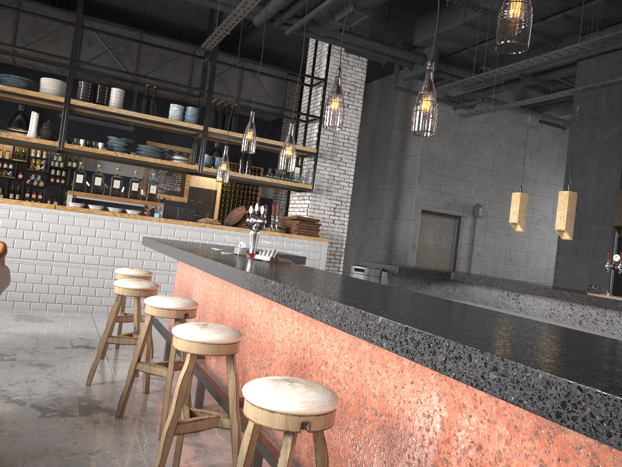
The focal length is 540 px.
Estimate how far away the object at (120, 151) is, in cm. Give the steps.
Opposite edges: (107, 148), (130, 152)
Physical span ≈ 33.7 cm
Span in pixels = √((130 - 107)² + (152 - 148)²) = 23 px
Distance = focal length × physical span / span in pixels = 540 × 33.7 / 23 = 791.2 cm
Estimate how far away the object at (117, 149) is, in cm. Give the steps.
Opposite edges: (106, 147), (131, 151)
Physical span ≈ 35.5 cm
Span in pixels = √((131 - 106)² + (151 - 147)²) = 25 px
Distance = focal length × physical span / span in pixels = 540 × 35.5 / 25 = 766.8 cm
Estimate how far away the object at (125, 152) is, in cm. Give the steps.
Opposite edges: (108, 150), (130, 151)
Physical span ≈ 31.8 cm
Span in pixels = √((130 - 108)² + (151 - 150)²) = 22 px
Distance = focal length × physical span / span in pixels = 540 × 31.8 / 22 = 780.5 cm
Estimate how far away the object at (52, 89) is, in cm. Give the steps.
Opposite edges: (39, 90), (65, 90)
Physical span ≈ 35.7 cm
Span in pixels = 65 - 39 = 26 px
Distance = focal length × physical span / span in pixels = 540 × 35.7 / 26 = 741.5 cm
